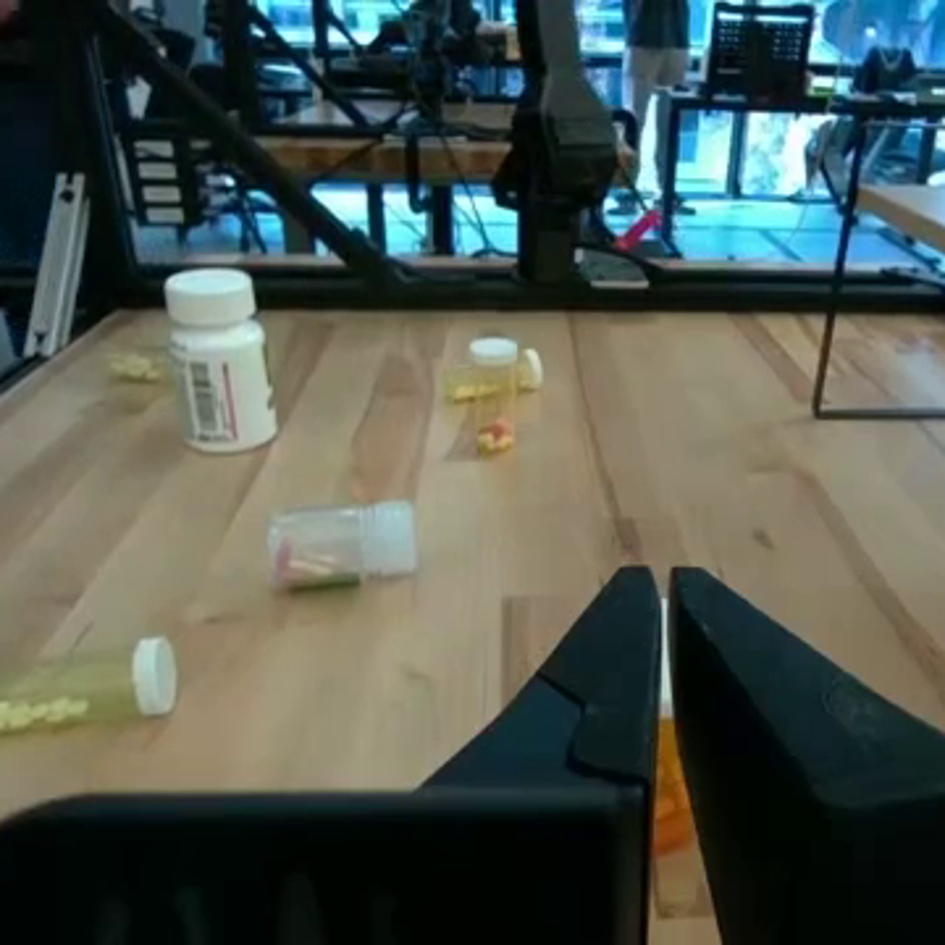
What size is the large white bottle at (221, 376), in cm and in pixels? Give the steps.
Actual size ~ 10.2 cm
Opposite edges: (205, 268), (233, 452)
Size in the image = sqrt((233 - 205)**2 + (452 - 268)**2) = 186 px
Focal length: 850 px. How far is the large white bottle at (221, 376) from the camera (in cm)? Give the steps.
Distance from the camera = focal length * actual size / size in the image = 850 * 10.2 / 186 = 46.6 cm
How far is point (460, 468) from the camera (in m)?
0.476
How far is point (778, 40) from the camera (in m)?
3.825
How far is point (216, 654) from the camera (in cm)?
33.1
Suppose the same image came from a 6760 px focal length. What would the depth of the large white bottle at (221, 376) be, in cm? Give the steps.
Distance from the camera = focal length * actual size / size in the image = 6760 * 10.2 / 186 = 370.7 cm
